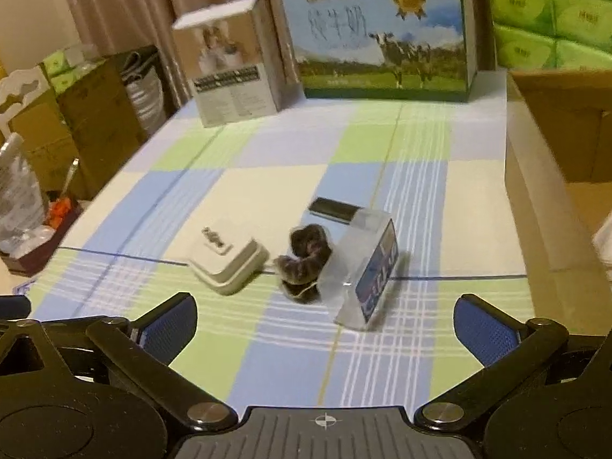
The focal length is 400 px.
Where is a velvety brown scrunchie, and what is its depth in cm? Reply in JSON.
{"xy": [309, 242], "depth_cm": 34.7}
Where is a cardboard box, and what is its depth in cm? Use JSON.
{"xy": [595, 121], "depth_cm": 32.1}
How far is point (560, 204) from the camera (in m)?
0.20
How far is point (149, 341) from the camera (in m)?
0.09
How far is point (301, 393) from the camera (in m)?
0.27
